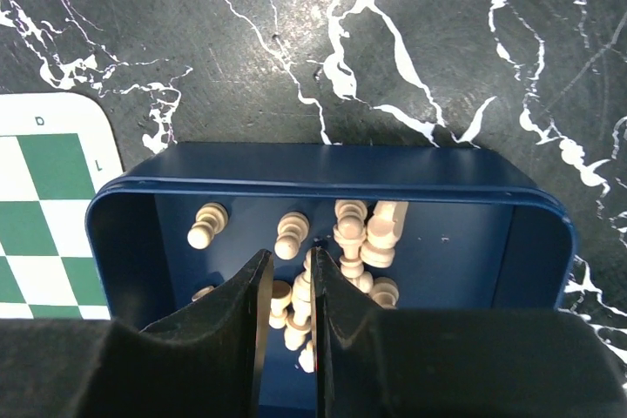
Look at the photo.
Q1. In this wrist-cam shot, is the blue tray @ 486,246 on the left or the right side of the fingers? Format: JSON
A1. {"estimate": "right"}

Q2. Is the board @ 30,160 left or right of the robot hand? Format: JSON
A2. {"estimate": "left"}

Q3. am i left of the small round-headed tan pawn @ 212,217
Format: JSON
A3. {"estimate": false}

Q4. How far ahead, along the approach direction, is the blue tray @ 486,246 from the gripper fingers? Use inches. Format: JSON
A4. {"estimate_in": 1.0}

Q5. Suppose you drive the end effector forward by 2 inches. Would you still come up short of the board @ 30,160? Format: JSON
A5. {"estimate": true}

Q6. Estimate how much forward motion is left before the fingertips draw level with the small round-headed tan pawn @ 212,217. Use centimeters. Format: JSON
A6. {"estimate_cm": 3.8}

